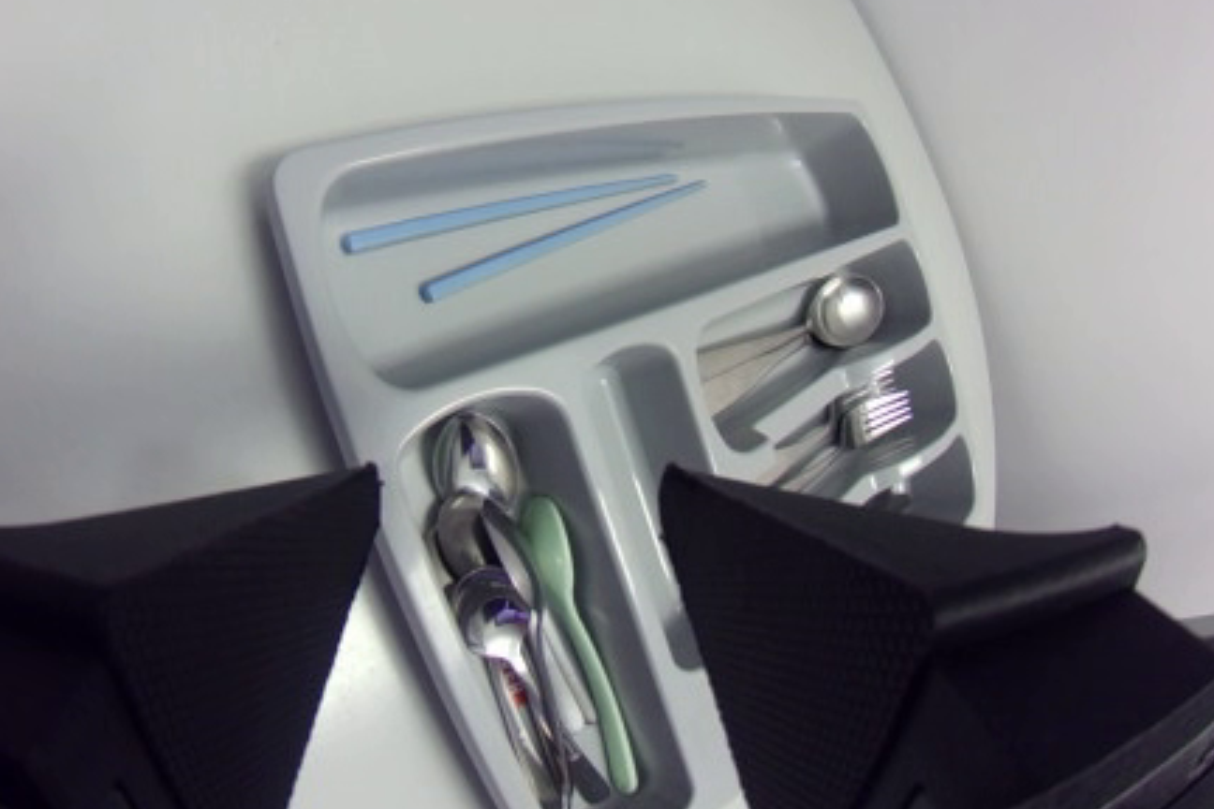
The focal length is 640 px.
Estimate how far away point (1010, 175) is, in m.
0.523
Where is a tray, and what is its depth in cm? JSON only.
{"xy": [563, 344], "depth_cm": 20.8}
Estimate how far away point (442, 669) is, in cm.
16.9
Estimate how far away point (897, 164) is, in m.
0.509
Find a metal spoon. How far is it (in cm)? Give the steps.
Location: (476, 464)
Endpoints: (434, 447), (522, 469)
Apparent span = sqrt((522 - 434)^2 + (469 - 447)^2) = 91 px
Physical span: about 3.1 cm
Distance from the camera = focal length * physical span / apparent span = 640 * 3.1 / 91 = 21.8 cm
